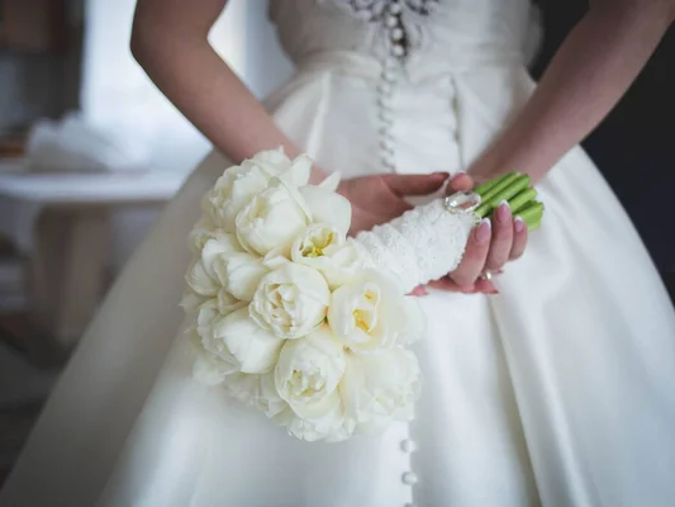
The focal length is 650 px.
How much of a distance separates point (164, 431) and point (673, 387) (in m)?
0.50

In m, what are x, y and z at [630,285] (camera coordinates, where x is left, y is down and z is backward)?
(-0.31, 0.03, -0.69)

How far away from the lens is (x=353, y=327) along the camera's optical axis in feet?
1.61

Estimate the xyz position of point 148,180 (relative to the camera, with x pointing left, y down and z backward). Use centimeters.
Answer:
(81, -31, -278)

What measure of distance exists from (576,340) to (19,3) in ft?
16.4

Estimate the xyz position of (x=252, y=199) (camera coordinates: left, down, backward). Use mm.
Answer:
(68, -43, -523)

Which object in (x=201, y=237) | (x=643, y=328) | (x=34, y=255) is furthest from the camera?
(x=34, y=255)

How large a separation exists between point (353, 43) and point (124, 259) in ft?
9.93

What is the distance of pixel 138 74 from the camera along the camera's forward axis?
4.14 m

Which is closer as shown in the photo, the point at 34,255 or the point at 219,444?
the point at 219,444

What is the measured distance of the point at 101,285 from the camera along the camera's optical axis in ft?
10.6

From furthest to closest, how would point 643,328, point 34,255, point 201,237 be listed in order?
point 34,255 > point 643,328 > point 201,237

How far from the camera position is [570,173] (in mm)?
756

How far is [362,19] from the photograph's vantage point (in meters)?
0.70

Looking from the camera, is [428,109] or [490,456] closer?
[490,456]

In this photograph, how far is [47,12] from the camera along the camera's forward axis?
4.76 meters

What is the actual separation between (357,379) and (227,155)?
295 millimetres

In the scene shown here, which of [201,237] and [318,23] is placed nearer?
[201,237]

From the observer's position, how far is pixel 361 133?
2.33ft

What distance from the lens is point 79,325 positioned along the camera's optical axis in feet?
8.18

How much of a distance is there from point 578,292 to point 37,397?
175 centimetres

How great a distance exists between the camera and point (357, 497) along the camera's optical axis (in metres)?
0.57

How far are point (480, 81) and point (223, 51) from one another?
115 inches
